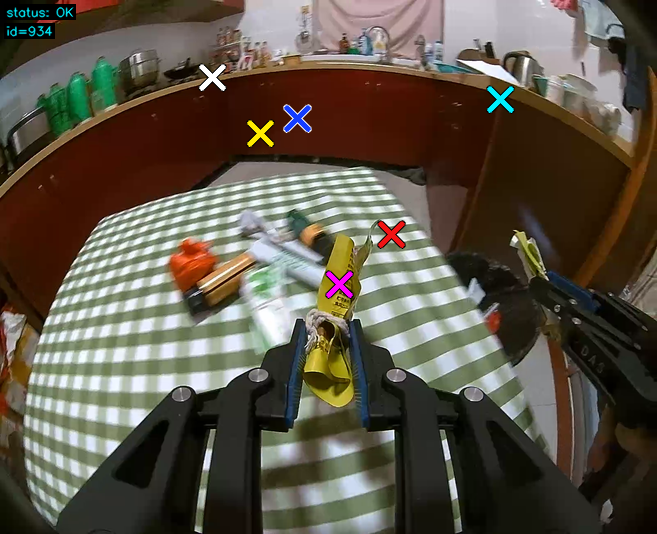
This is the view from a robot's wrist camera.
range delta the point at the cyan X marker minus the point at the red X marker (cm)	12.6
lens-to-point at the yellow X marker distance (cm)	169.2
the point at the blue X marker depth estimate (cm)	156.2
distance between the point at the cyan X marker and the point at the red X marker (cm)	50.3
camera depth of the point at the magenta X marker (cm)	11.9
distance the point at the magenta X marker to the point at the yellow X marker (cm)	194.2
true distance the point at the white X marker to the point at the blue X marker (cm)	69.7
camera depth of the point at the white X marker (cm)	122.5
